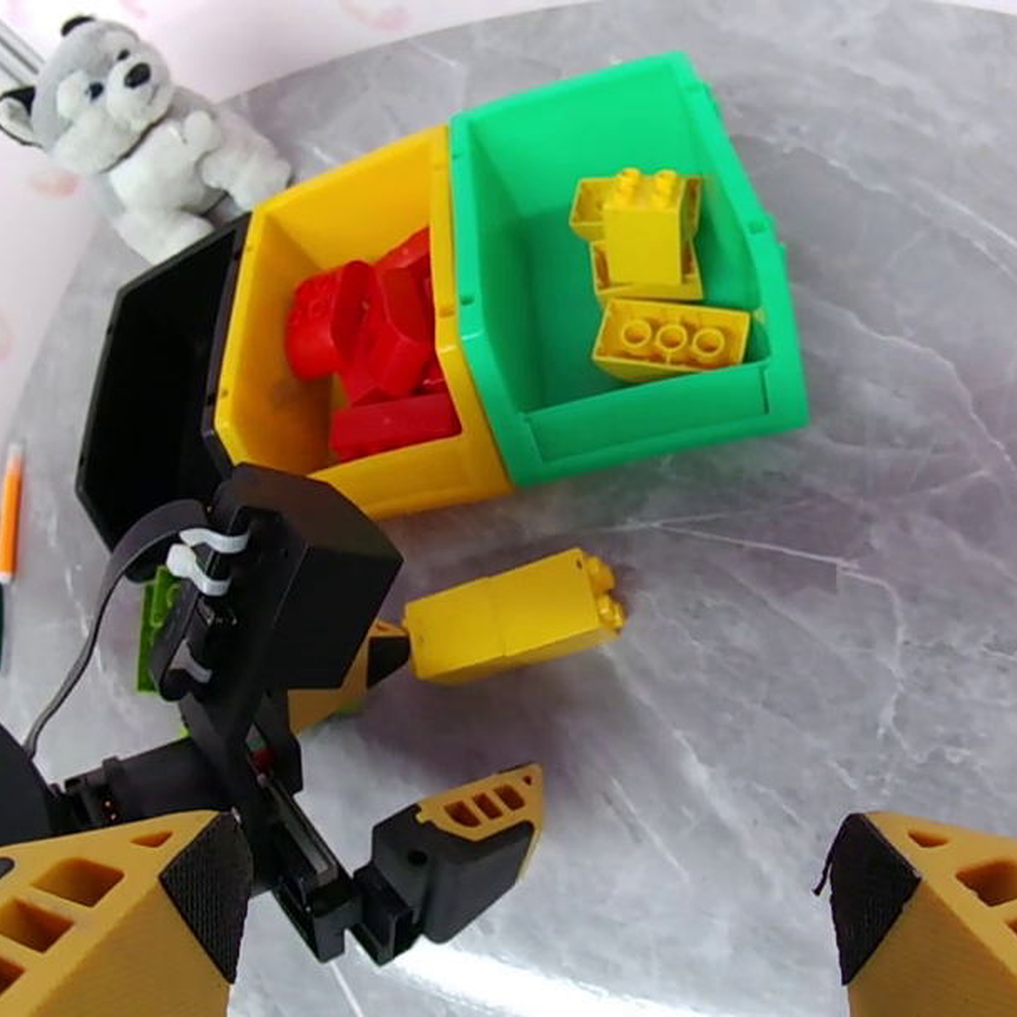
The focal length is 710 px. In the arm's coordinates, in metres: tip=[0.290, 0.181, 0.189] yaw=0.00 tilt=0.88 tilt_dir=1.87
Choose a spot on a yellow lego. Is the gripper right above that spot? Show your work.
Yellow lego: at (549, 609)
Spot straight below the gripper: (702, 795)
Error right in the picture ≈ -0.051 m
Error up in the picture ≈ 0.073 m
Picture right, in the arm's axes = (cos(yaw), sin(yaw)) = (cos(0.00), sin(0.00)) = (1.000, 0.000)
Picture up, in the arm's axes = (-sin(yaw), cos(yaw)) = (0.000, 1.000)
Move = error right * picture right + error up * picture up = -0.051 * (1.000, 0.000) + 0.073 * (0.000, 1.000) = (-0.051, 0.073) m
Goal = tip + move = (0.290, 0.181) + (-0.051, 0.073) = (0.239, 0.254) m
Length of the move = sqrt((-0.051)^2 + 0.073^2) = 0.089 m
Lined up (within 0.02 m)? 0.089 >= 0.02, so no
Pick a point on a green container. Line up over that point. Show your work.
Green container: at (564, 419)
Spot straight below the gripper: (702, 795)
Error right in the picture ≈ -0.038 m
Error up in the picture ≈ 0.141 m
Picture right, in the arm's axes = (cos(yaw), sin(yaw)) = (cos(0.00), sin(0.00)) = (1.000, 0.000)
Picture up, in the arm's axes = (-sin(yaw), cos(yaw)) = (0.000, 1.000)
Move = error right * picture right + error up * picture up = -0.038 * (1.000, 0.000) + 0.141 * (0.000, 1.000) = (-0.038, 0.141) m
Goal = tip + move = (0.290, 0.181) + (-0.038, 0.141) = (0.252, 0.322) m
Length of the move = sqrt((-0.038)^2 + 0.141^2) = 0.146 m
Lined up before the move (within 0.02 m)? 0.146 >= 0.02, so no
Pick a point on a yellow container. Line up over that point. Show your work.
Yellow container: at (363, 206)
Spot straight below the gripper: (702, 795)
Error right in the picture ≈ -0.141 m
Error up in the picture ≈ 0.285 m
Picture right, in the arm's axes = (cos(yaw), sin(yaw)) = (cos(0.00), sin(0.00)) = (1.000, 0.000)
Picture up, in the arm's axes = (-sin(yaw), cos(yaw)) = (0.000, 1.000)
Move = error right * picture right + error up * picture up = -0.141 * (1.000, 0.000) + 0.285 * (0.000, 1.000) = (-0.141, 0.285) m
Goal = tip + move = (0.290, 0.181) + (-0.141, 0.285) = (0.149, 0.466) m
Length of the move = sqrt((-0.141)^2 + 0.285^2) = 0.318 m
Lined up before the move (within 0.02 m)? 0.318 >= 0.02, so no
